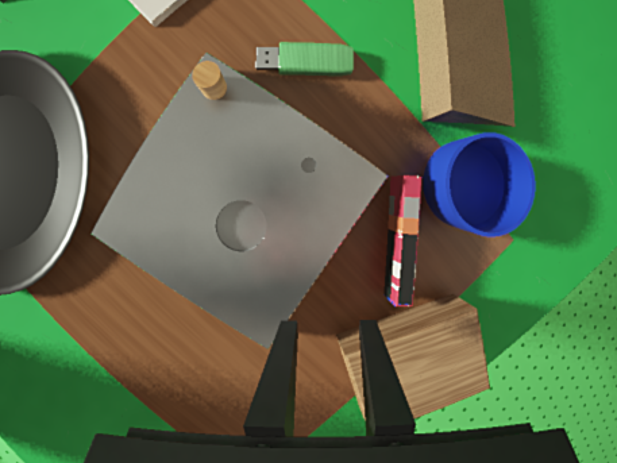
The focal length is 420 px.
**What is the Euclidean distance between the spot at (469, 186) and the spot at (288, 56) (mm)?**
123

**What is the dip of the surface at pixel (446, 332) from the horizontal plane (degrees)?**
0

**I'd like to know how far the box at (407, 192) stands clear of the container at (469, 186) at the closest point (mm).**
9

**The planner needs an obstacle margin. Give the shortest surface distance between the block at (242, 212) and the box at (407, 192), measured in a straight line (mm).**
9

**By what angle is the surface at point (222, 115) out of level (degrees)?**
0

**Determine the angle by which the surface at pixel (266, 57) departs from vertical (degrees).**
90

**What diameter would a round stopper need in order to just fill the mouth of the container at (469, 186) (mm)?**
49

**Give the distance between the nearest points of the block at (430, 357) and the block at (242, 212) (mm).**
34

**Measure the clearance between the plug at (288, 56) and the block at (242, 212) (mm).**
11

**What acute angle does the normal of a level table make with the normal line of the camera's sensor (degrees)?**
7

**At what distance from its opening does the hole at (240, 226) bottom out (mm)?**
4

